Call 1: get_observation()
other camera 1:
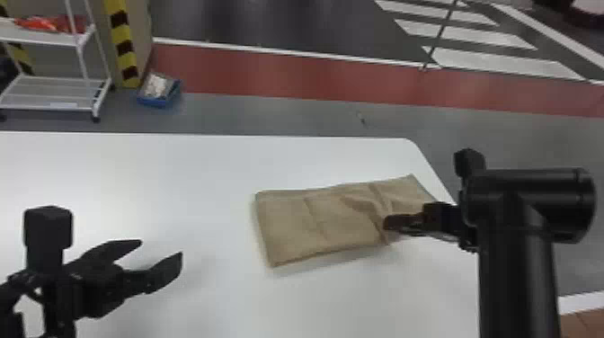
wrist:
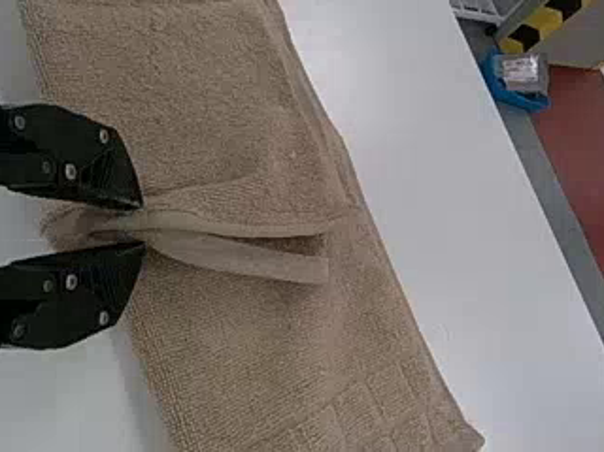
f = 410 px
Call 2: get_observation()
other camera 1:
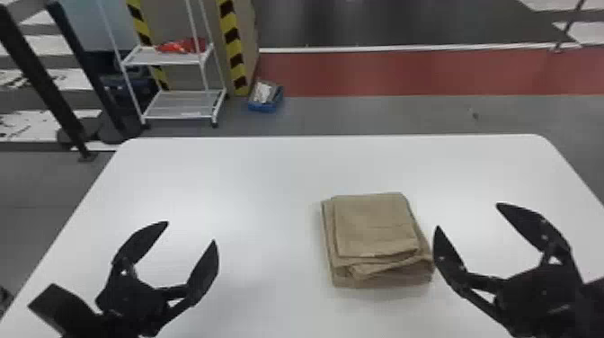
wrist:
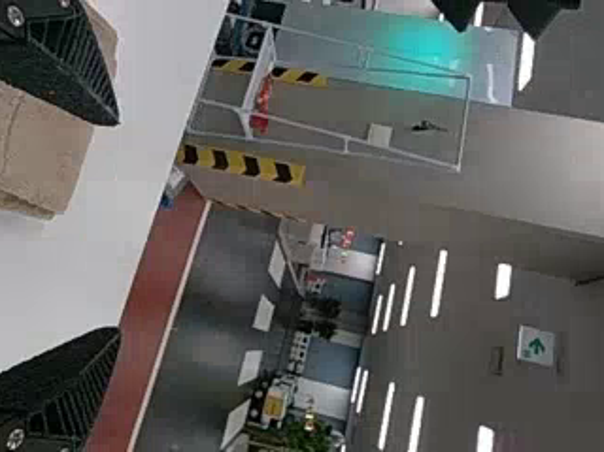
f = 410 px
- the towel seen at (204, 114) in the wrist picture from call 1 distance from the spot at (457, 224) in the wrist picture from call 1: 21 centimeters
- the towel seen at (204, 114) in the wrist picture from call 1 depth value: 26 centimeters
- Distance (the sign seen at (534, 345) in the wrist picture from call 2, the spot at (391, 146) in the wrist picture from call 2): 177 centimeters
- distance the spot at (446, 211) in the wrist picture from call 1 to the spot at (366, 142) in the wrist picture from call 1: 9 centimeters
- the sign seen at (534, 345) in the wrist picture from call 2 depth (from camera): 288 centimeters
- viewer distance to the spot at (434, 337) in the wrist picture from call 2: 614 centimeters
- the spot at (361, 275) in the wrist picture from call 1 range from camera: 27 centimeters
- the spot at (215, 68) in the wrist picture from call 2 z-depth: 253 centimeters
